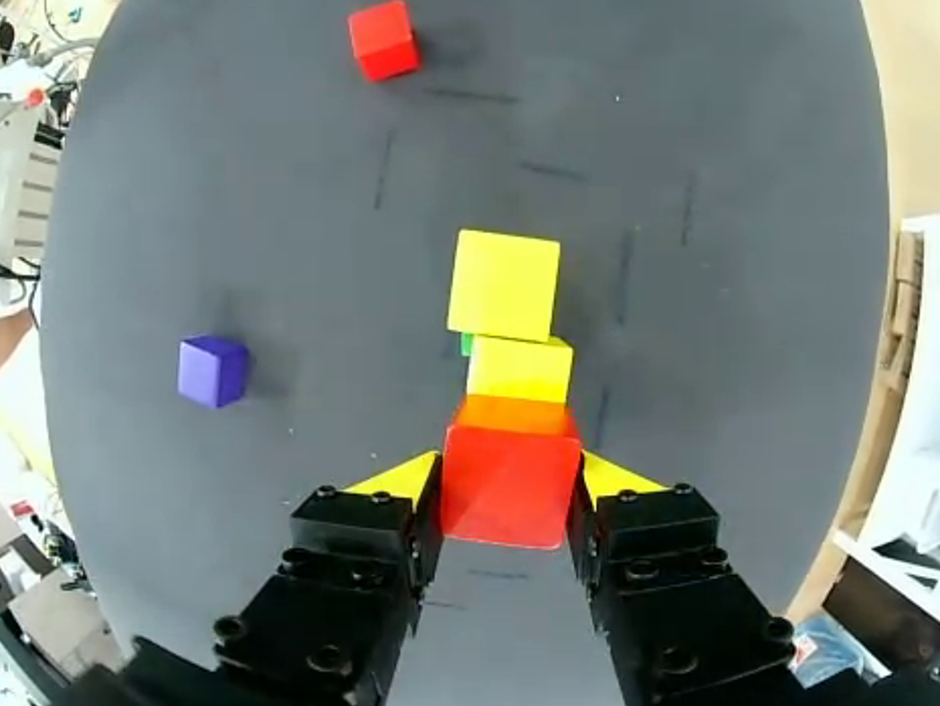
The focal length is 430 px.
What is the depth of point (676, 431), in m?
0.21
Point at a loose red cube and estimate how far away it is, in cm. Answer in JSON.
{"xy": [383, 39], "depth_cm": 17.5}
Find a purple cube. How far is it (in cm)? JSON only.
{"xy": [215, 369], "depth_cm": 17.4}
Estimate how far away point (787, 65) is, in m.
0.21
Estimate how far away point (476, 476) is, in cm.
8.8
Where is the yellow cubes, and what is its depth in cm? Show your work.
Pixel: (504, 286)
Edges: (454, 281), (556, 293)
Size in pixels = sqrt((556 - 454)^2 + (293 - 281)^2) = 103 px
Physical size ≈ 3.0 cm
Depth = focal length * physical size / size in pixels = 430 * 3.0 / 103 = 12.5 cm
